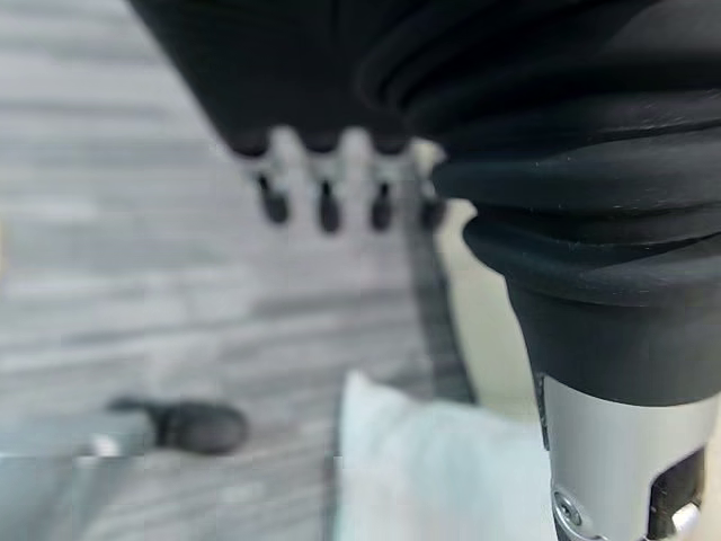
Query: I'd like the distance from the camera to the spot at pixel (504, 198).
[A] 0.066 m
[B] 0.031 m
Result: [A]
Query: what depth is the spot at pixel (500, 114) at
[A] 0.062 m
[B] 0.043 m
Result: [A]
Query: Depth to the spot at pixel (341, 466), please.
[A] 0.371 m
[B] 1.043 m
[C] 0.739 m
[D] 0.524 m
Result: [D]
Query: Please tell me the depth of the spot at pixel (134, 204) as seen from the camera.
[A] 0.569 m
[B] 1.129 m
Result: [A]
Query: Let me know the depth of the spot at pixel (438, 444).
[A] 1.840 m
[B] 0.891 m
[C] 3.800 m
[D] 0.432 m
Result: [D]
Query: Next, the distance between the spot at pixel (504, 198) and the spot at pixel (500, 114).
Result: 0.015 m
